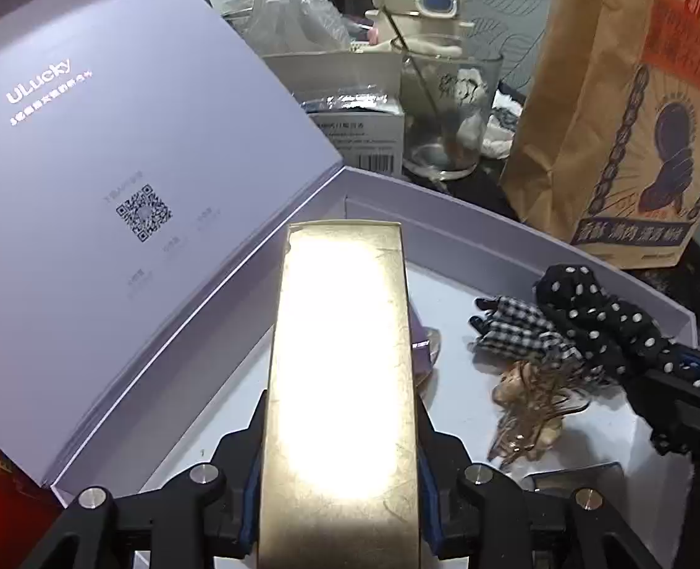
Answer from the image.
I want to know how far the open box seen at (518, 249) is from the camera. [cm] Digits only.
18.8
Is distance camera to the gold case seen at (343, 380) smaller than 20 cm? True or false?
True
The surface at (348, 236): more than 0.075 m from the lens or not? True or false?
True
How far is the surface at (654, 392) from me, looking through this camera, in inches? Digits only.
3.7
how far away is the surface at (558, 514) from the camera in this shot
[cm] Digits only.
6.4
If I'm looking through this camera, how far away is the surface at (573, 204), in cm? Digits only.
19.5
